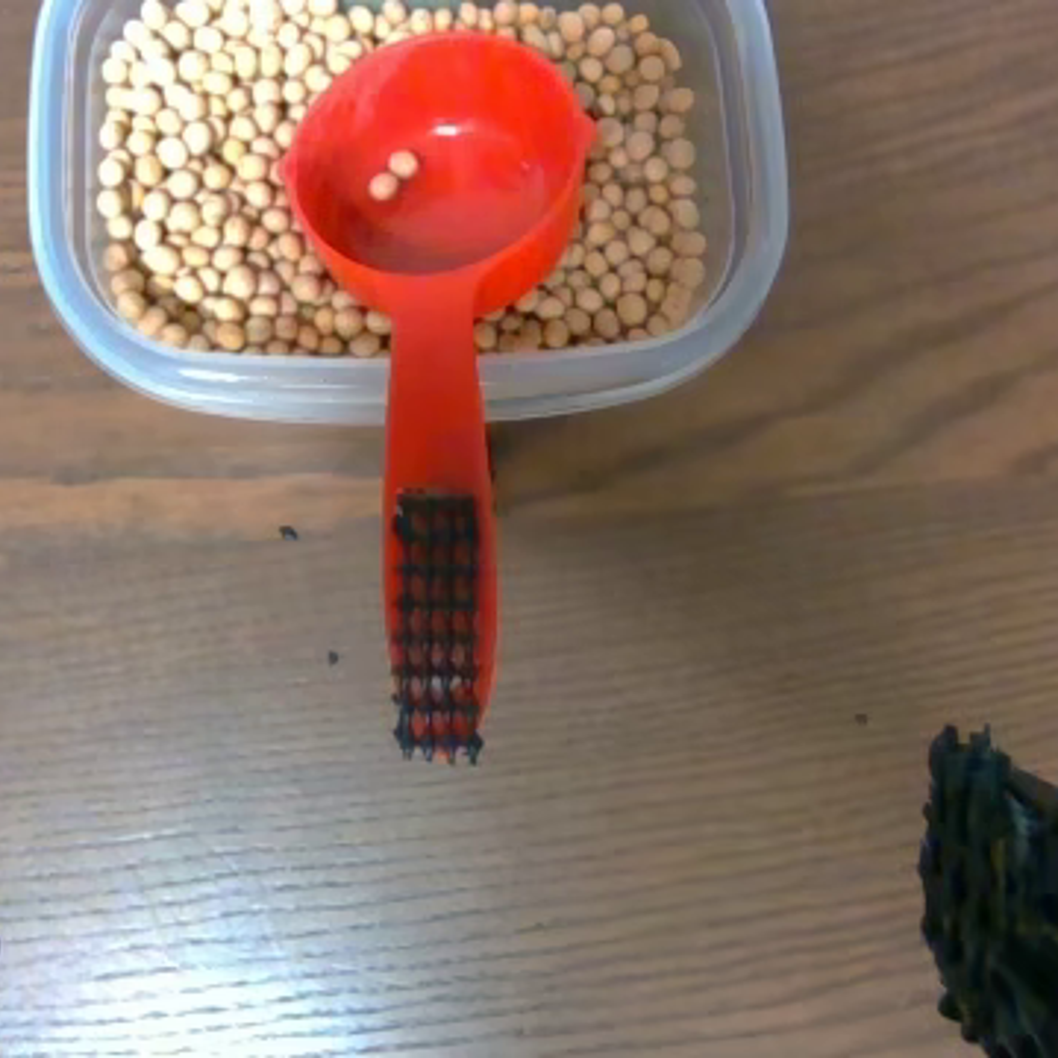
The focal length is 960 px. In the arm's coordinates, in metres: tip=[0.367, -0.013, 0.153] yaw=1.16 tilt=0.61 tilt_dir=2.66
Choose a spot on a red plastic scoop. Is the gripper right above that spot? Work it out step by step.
Red plastic scoop: at (430, 98)
Spot straight below the gripper: (389, 766)
Offset right in the picture ≈ 0.007 m
Offset up in the picture ≈ 0.157 m
Picture right, in the arm's axes = (cos(yaw), sin(yaw)) = (cos(1.16), sin(1.16)) = (0.399, 0.917)
Picture up, in the arm's axes = (-sin(yaw), cos(yaw)) = (-0.917, 0.399)
Move = offset right × picture right + offset up × picture up = 0.007 × (0.399, 0.917) + 0.157 × (-0.917, 0.399) = (-0.141, 0.069) m
Goal = tip + move = (0.367, -0.013) + (-0.141, 0.069) = (0.226, 0.056) m
Distance to move = √((-0.141)² + 0.069²) = 0.157 m
Lined up (within 0.02 m)? 0.157 ≥ 0.02, so no
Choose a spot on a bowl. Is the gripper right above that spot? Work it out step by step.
Bowl: at (227, 383)
Spot straight below the gripper: (389, 766)
Offset right in the picture ≈ -0.035 m
Offset up in the picture ≈ 0.081 m
Picture right, in the arm's axes = (cos(yaw), sin(yaw)) = (cos(1.16), sin(1.16)) = (0.399, 0.917)
Picture up, in the arm's axes = (-sin(yaw), cos(yaw)) = (-0.917, 0.399)
Move = offset right × picture right + offset up × picture up = -0.035 × (0.399, 0.917) + 0.081 × (-0.917, 0.399) = (-0.088, 0.000) m
Goal = tip + move = (0.367, -0.013) + (-0.088, 0.000) = (0.279, -0.013) m
Distance to move = √((-0.088)² + 0.000²) = 0.088 m
Lined up (within 0.02 m)? 0.088 ≥ 0.02, so no
